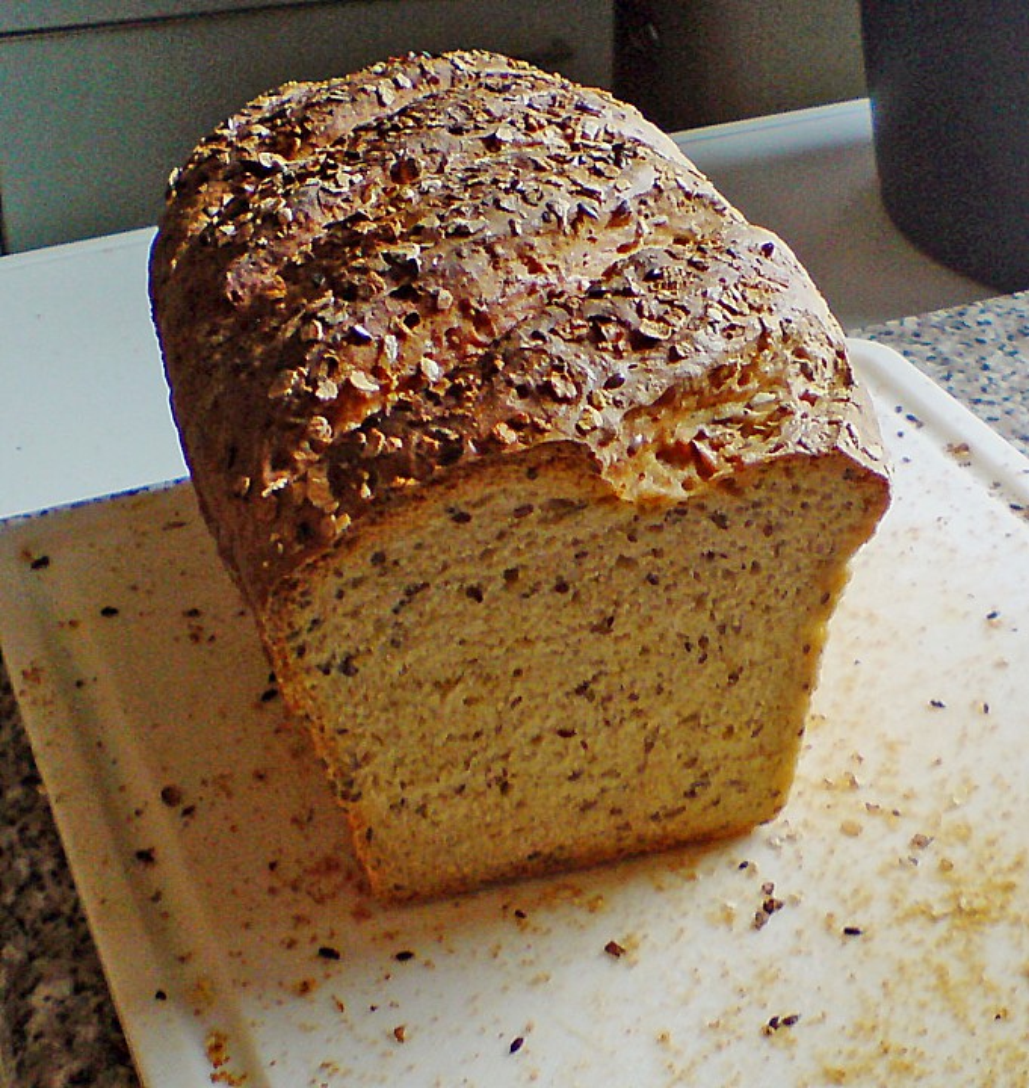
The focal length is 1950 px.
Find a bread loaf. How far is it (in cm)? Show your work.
Pixel: (514, 464)
Edge pixels: (351, 77), (671, 845)
Size in the image = √((671 − 351)² + (845 − 77)²) = 832 px
Real size ≈ 17.0 cm
Distance = focal length × real size ÷ size in the image = 1950 × 17.0 ÷ 832 = 39.8 cm
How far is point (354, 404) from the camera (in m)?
0.378
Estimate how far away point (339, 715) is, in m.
0.394
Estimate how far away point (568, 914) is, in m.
0.416
